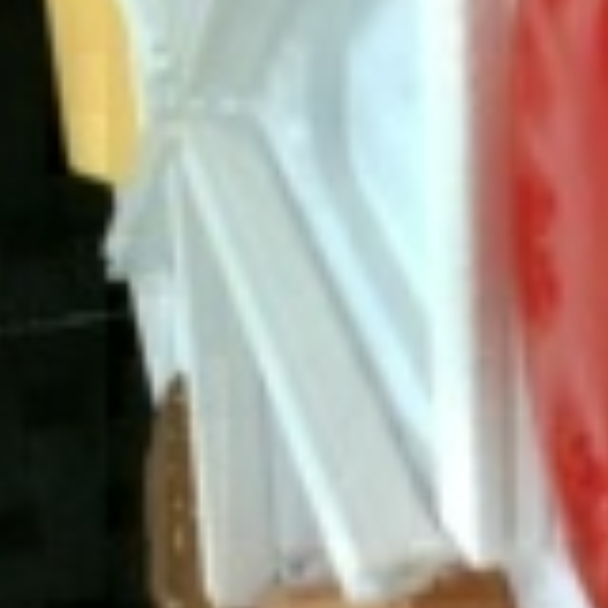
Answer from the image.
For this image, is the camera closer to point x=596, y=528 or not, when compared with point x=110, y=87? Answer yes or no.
yes

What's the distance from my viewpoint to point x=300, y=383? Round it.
14 cm

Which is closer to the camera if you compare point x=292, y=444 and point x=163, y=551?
point x=292, y=444

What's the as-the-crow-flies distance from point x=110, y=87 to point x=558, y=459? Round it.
21 cm

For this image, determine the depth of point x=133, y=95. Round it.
27 cm

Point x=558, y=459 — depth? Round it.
9 cm

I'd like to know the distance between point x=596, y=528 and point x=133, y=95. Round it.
20 cm

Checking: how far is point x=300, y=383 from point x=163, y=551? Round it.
15 cm

